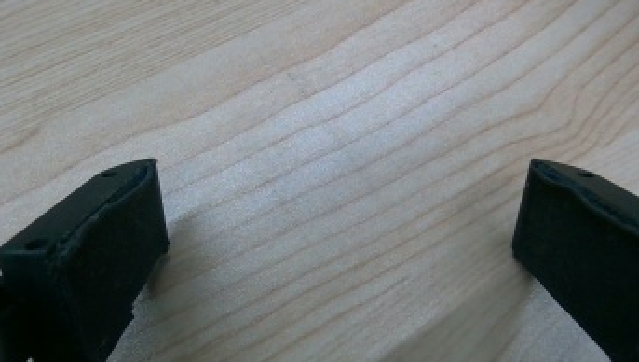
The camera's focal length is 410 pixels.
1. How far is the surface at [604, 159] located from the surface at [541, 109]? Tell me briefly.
Best guess: 2.1 centimeters.
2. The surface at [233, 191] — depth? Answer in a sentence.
Its depth is about 10.3 centimeters.
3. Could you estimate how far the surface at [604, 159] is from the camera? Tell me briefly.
Depth: 11.0 centimeters.
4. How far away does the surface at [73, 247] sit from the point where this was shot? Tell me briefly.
Estimated at 6.0 centimeters.
